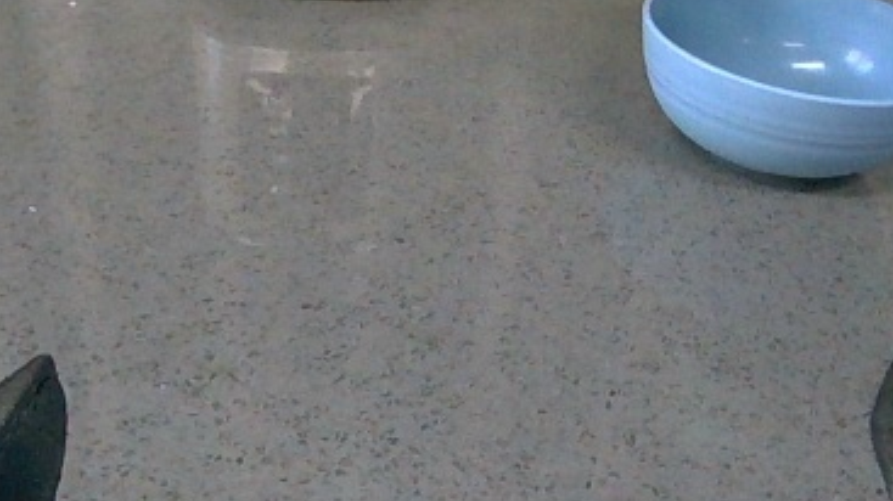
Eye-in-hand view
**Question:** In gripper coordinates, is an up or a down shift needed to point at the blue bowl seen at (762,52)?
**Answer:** Down

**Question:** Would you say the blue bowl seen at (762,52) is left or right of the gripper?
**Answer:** Right

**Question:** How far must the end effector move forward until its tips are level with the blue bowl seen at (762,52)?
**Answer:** ~14.6 inches

